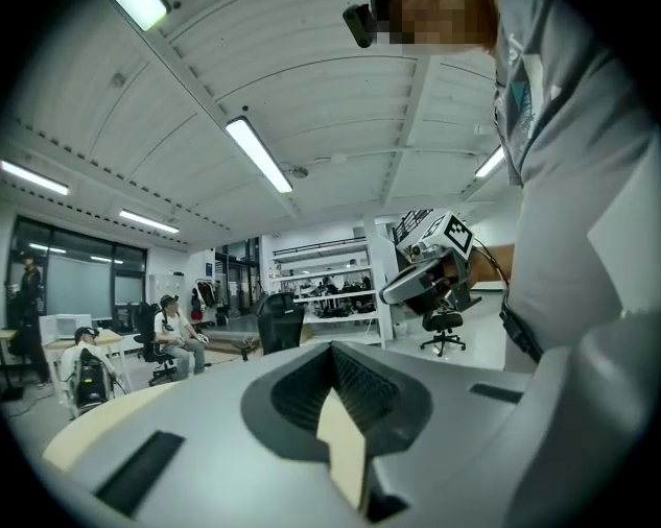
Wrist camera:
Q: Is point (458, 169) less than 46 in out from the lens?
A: no
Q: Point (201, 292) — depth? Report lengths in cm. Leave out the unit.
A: 414.3
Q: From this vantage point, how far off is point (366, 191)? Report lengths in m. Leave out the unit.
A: 3.023
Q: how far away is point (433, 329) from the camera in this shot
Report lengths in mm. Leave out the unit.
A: 2050
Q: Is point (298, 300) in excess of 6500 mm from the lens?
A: no
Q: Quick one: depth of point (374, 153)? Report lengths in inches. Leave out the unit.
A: 79.3
